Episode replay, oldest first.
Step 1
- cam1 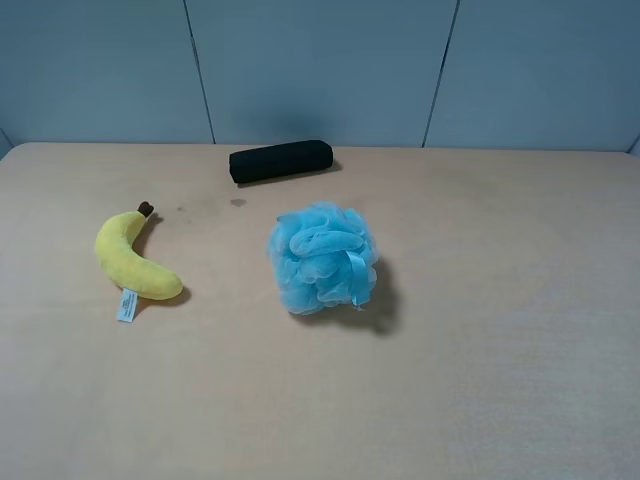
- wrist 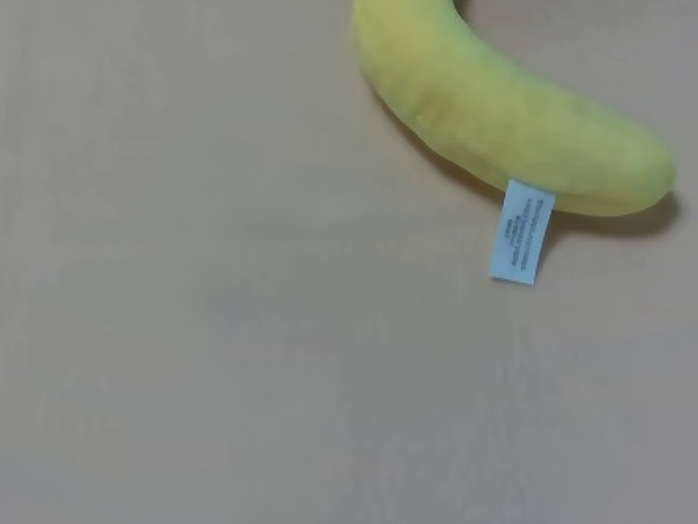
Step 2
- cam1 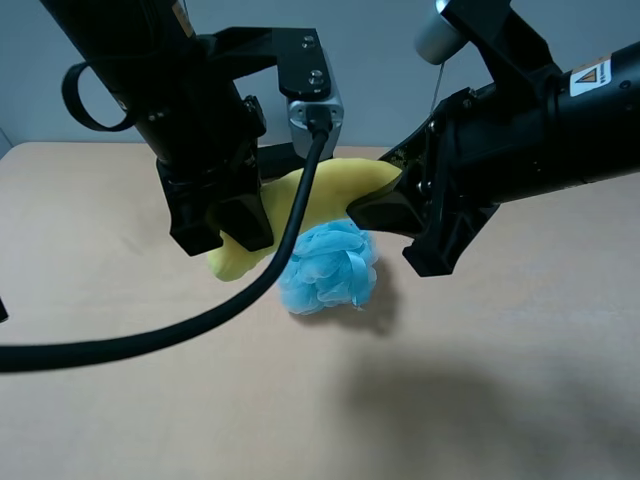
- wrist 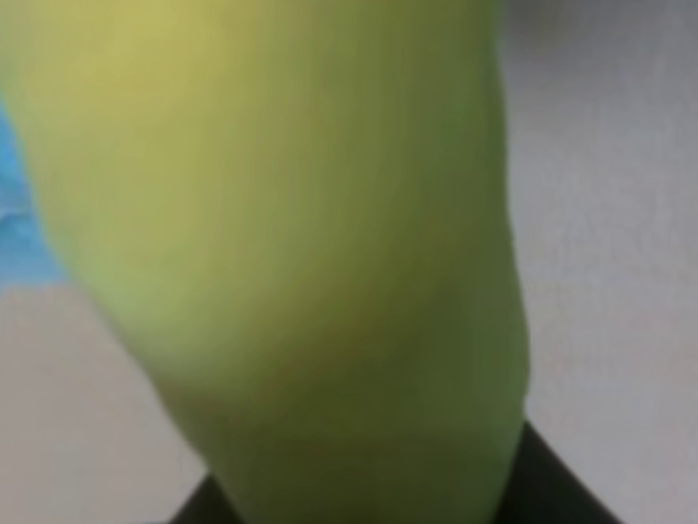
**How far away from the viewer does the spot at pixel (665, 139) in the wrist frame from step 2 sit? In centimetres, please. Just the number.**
33.3

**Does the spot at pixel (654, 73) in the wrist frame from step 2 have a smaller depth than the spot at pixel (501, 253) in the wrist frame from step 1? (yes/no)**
yes

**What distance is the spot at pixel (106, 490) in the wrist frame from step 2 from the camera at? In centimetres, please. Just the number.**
33.8

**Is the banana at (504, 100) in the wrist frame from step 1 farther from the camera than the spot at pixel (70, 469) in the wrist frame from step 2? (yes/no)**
yes

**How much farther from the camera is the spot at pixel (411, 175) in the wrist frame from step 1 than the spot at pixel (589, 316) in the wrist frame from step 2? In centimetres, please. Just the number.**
7.9

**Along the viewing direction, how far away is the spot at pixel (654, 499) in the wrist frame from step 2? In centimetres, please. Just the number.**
34.8

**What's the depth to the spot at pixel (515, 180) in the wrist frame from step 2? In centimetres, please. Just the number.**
33.2

